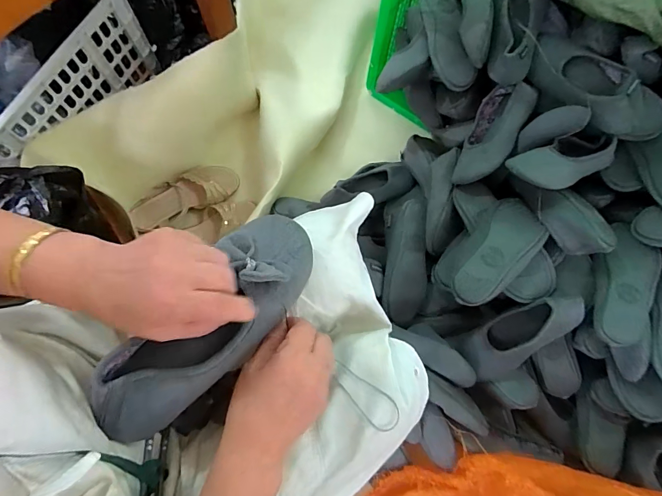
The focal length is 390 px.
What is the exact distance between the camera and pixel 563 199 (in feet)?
2.120

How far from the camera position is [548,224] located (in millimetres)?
643

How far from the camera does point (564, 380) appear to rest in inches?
28.66

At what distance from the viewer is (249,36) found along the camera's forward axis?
3.324 ft

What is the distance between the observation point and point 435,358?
69.7 cm

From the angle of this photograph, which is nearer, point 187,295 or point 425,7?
point 187,295

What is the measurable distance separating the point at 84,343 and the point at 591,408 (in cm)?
85.1

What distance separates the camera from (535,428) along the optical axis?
2.429 feet

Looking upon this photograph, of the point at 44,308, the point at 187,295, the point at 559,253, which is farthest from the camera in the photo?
the point at 559,253

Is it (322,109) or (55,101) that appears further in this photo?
(322,109)

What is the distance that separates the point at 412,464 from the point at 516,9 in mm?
832

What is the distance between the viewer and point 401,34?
848 mm

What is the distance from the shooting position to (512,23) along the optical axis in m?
0.680

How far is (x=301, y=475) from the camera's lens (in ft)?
1.166

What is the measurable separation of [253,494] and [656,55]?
0.918m

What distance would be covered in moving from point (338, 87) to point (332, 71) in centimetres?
5.6

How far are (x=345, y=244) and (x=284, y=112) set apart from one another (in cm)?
61.6

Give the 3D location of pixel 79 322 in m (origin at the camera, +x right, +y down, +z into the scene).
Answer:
(-0.251, 0.075, 0.385)

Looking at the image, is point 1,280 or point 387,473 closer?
point 1,280

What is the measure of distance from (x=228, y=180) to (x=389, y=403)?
64.8 centimetres

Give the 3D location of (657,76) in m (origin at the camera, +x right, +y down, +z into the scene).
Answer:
(0.595, -0.313, 0.704)

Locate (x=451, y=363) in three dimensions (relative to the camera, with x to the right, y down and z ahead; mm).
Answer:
(218, 210, 700)

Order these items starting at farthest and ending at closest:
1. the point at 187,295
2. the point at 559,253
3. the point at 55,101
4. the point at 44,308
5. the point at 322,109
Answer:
the point at 322,109 → the point at 55,101 → the point at 559,253 → the point at 44,308 → the point at 187,295
